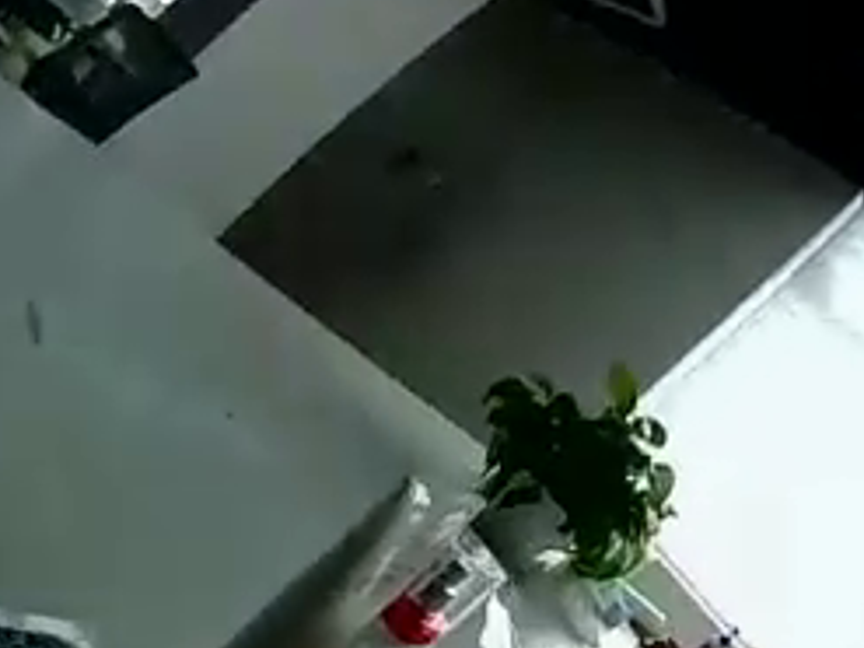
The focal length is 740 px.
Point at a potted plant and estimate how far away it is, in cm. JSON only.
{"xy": [564, 460], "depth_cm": 117.8}
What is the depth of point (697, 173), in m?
3.030
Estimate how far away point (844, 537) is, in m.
2.458
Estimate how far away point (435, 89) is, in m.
3.587
